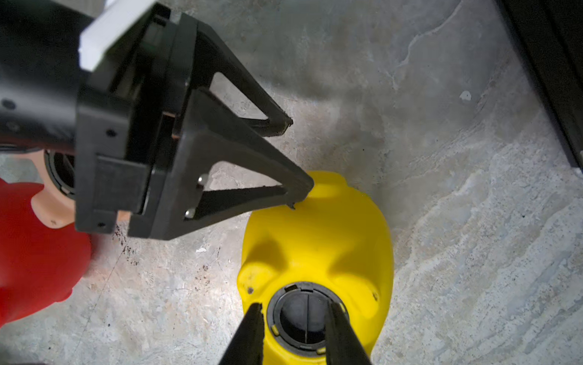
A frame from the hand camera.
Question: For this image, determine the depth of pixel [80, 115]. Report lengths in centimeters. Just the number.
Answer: 7.5

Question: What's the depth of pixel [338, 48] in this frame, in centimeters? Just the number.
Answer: 22.9

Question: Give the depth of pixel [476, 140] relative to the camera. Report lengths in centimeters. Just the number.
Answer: 21.5

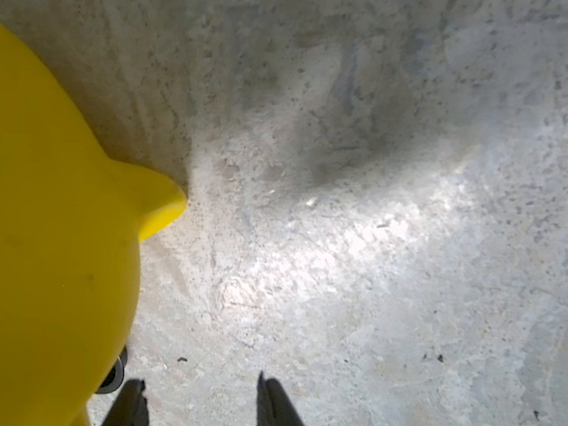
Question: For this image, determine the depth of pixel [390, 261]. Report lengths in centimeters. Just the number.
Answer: 13.3

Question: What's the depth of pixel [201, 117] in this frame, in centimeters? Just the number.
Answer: 11.8

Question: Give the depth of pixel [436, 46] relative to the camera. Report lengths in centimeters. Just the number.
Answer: 10.4

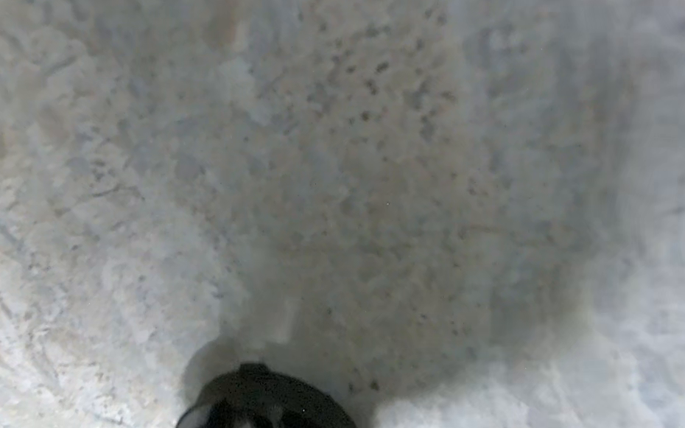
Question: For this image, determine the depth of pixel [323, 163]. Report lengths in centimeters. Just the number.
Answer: 7.1

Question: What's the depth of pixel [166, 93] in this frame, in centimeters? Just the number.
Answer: 6.6

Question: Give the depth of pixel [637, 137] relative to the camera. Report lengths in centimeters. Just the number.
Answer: 6.7

